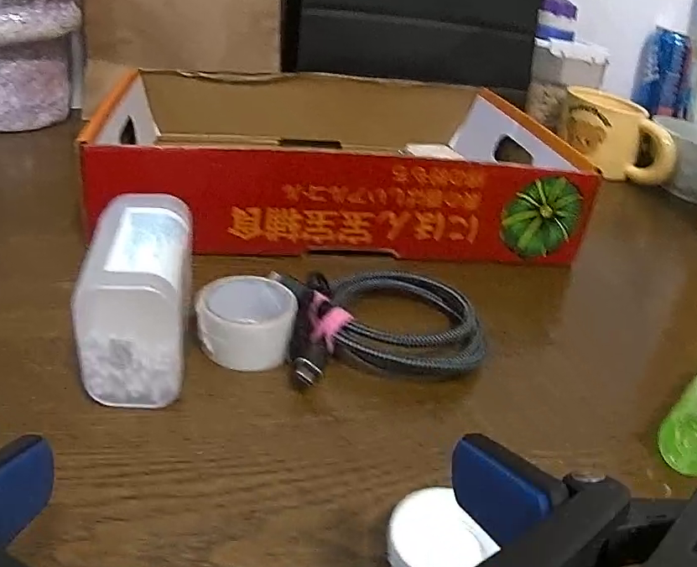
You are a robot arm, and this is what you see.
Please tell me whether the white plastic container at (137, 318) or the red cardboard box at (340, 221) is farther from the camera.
red cardboard box
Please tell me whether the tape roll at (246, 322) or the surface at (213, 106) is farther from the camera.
surface at (213, 106)
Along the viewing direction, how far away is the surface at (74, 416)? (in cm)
23.9
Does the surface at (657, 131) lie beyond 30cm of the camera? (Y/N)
Y.
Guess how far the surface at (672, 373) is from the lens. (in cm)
32.5
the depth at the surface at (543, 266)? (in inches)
16.4
